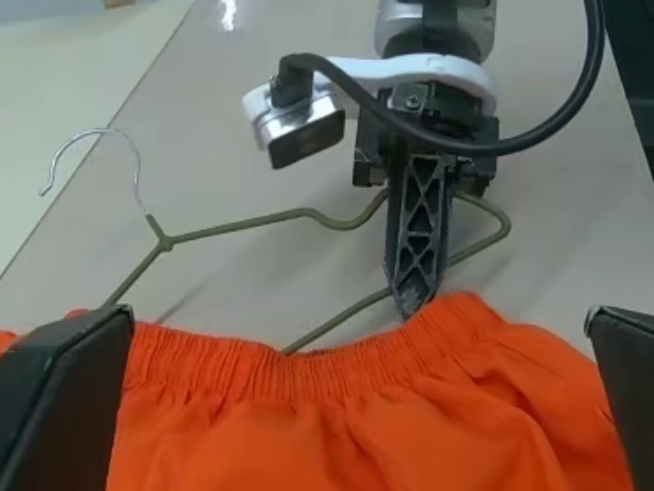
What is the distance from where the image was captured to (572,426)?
266mm

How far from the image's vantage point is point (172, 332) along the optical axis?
33.0 cm

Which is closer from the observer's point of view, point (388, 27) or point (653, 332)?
point (653, 332)

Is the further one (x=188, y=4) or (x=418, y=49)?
(x=188, y=4)

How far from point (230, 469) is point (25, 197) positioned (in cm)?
33.1

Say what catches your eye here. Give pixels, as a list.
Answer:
- thin greenish wire hanger [262, 223]

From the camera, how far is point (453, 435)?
27.2cm

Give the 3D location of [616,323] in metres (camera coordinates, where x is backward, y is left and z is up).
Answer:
(-0.100, -0.041, -0.011)

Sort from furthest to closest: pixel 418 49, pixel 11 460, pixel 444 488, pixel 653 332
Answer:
pixel 418 49
pixel 444 488
pixel 653 332
pixel 11 460

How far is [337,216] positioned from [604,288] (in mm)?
153

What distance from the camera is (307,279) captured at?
0.377 metres

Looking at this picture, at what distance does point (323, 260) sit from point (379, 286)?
0.040m

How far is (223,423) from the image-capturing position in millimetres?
294

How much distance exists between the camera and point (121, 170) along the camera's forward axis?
518 mm

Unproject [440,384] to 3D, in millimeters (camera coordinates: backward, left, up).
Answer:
(-290, -47, -58)

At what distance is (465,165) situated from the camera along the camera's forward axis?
0.346m

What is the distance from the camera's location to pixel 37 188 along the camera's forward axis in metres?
0.521
